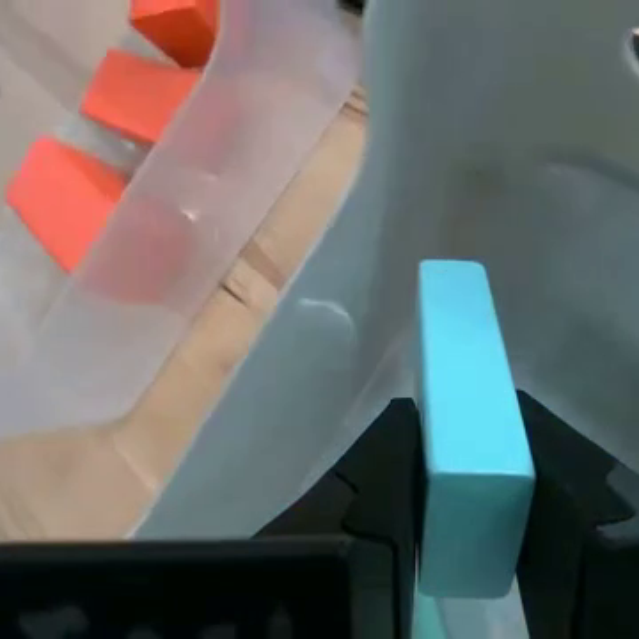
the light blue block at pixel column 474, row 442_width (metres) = 0.014
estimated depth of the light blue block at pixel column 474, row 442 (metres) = 0.078
